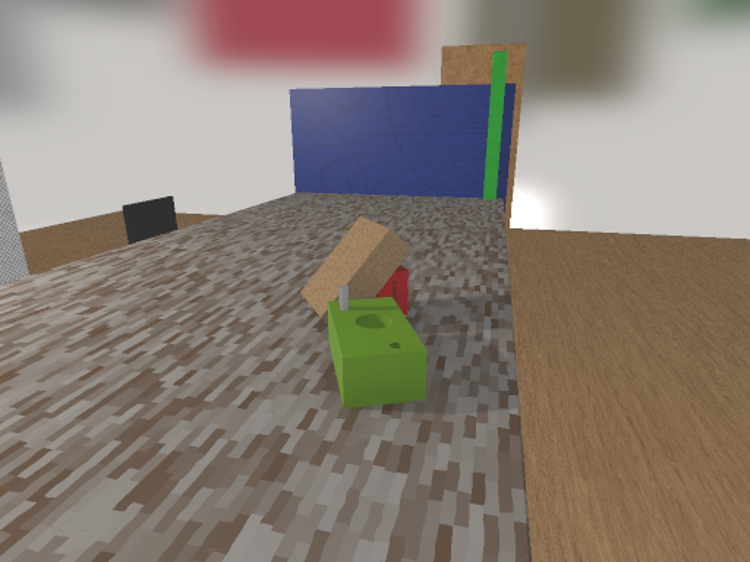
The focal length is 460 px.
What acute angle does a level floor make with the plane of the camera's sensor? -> 72 degrees
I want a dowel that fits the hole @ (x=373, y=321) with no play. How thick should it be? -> 4 centimetres
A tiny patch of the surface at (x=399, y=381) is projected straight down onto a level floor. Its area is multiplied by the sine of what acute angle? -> 0 degrees
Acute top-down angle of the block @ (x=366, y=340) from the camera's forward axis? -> 11 degrees
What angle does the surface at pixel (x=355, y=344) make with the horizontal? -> 0 degrees
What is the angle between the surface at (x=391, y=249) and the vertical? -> 0 degrees
